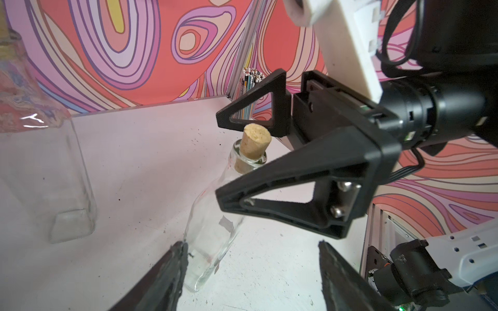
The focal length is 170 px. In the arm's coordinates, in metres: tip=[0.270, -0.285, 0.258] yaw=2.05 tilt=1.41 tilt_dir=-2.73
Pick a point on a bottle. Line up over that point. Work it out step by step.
Bottle: pixel (44, 175)
Going straight down, the gripper lands: below the image
Error right in the image ≈ -0.187 m
Error up in the image ≈ 0.086 m
Image right, in the arm's axes = (cos(yaw), sin(yaw)) = (cos(2.05), sin(2.05)) = (-0.461, 0.887)
Image up, in the arm's axes = (-sin(yaw), cos(yaw)) = (-0.887, -0.461)
Move = error right × image right + error up × image up = -0.187 × (-0.461, 0.887) + 0.086 × (-0.887, -0.461) = (0.010, -0.206) m
Goal = tip + move = (0.270, -0.285) + (0.010, -0.206) = (0.280, -0.491) m
Distance to move = √(0.010² + (-0.206)²) = 0.206 m
Lined up before the move (within 0.02 m)? 0.206 ≥ 0.02, so no
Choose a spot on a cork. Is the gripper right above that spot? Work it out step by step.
Cork: pixel (256, 137)
Going straight down, the gripper lands: below the image
Error right in the image ≈ -0.005 m
Error up in the image ≈ 0.064 m
Image right, in the arm's axes = (cos(yaw), sin(yaw)) = (cos(2.05), sin(2.05)) = (-0.461, 0.887)
Image up, in the arm's axes = (-sin(yaw), cos(yaw)) = (-0.887, -0.461)
Move = error right × image right + error up × image up = -0.005 × (-0.461, 0.887) + 0.064 × (-0.887, -0.461) = (-0.054, -0.034) m
Goal = tip + move = (0.270, -0.285) + (-0.054, -0.034) = (0.216, -0.319) m
Distance to move = √((-0.054)² + (-0.034)²) = 0.064 m
Lined up (within 0.02 m)? 0.064 ≥ 0.02, so no
